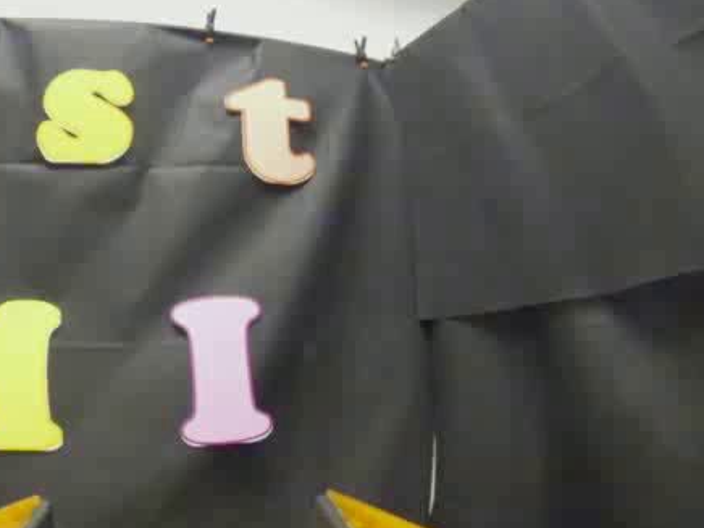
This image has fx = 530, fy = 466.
The spot at x=577, y=517 and the spot at x=582, y=236: distance? Measure in millimeters. -> approx. 465 millimetres
Estimate the true distance between the spot at x=215, y=157 and the spot at x=320, y=83. Measure in millimeters. -> approx. 370 millimetres
distance from camera to the spot at x=28, y=57? Measure in millimeters. -> approx. 876 millimetres
What's the z-distance of the spot at x=522, y=50 from the camera? Measure in millimeters. -> approx. 876 millimetres
What's the depth to the spot at x=582, y=236? Measure in millimeters. -> approx. 745 millimetres
Estimate the real-world distance between the spot at x=522, y=50 and the spot at x=28, y=57. Measure in millimeters. -> approx. 1011 millimetres
Quick one: the spot at x=320, y=83 nearer the lens than the spot at x=577, y=517? Write 1 for yes and 0 for no. -> 0
